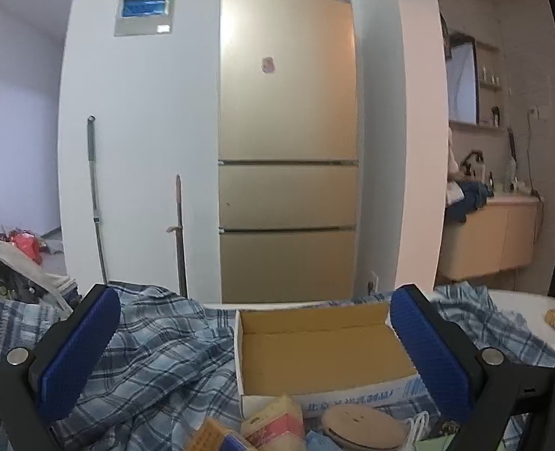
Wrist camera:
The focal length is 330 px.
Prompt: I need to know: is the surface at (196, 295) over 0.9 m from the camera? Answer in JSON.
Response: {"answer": true}

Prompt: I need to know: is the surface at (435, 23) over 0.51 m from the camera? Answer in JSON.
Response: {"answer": true}

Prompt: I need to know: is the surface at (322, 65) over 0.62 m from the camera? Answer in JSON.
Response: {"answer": true}

